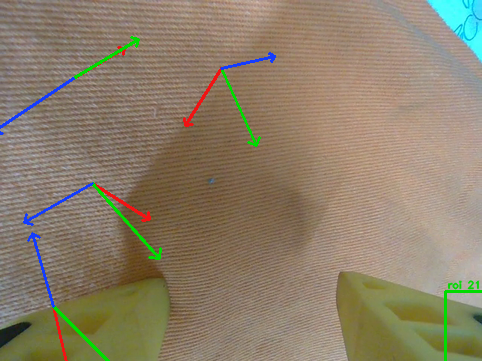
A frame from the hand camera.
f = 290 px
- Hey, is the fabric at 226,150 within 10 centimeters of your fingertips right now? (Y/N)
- Y
